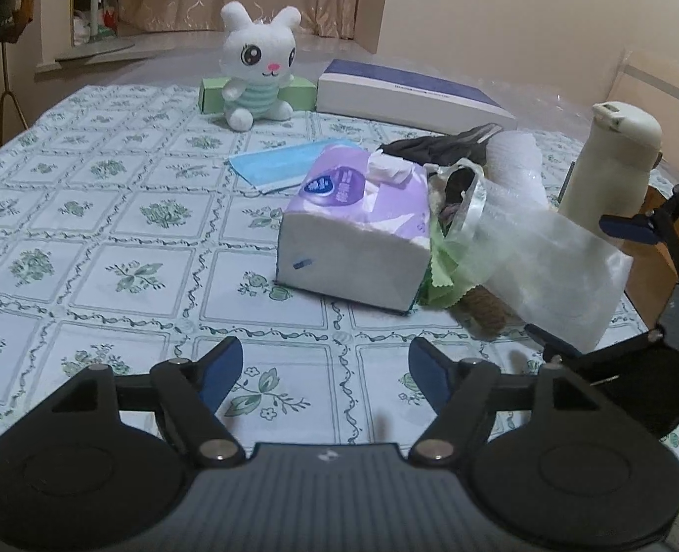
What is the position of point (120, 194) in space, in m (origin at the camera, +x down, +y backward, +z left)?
(-0.079, -0.317, 0.220)

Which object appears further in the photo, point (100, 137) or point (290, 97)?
point (290, 97)

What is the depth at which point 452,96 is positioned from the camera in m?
0.588

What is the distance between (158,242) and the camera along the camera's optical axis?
0.276 meters

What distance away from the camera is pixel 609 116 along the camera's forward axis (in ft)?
0.633

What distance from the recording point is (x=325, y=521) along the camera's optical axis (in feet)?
0.148

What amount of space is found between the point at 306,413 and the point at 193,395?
0.124 metres

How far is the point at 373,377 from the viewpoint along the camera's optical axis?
218 mm

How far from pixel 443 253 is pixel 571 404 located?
0.651 feet

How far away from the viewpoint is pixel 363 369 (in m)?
0.222

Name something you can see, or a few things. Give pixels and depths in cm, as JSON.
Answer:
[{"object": "blue face mask", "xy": [277, 163], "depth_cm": 40.5}, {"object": "cream flask", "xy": [609, 163], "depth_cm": 20.8}, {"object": "white plush rabbit", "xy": [258, 69], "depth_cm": 43.2}, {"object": "small green box", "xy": [211, 94], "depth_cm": 50.3}, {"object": "whole worktop", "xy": [90, 217], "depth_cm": 28.3}]

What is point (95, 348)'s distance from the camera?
19.2 centimetres

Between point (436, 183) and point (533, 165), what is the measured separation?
96 mm

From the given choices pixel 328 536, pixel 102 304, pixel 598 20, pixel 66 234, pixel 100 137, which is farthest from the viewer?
pixel 598 20

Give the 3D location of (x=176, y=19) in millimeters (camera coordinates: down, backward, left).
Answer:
(-1452, -1568, 926)

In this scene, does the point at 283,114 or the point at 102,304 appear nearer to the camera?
the point at 102,304

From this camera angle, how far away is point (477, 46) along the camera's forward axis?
3.977ft

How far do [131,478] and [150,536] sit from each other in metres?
0.014
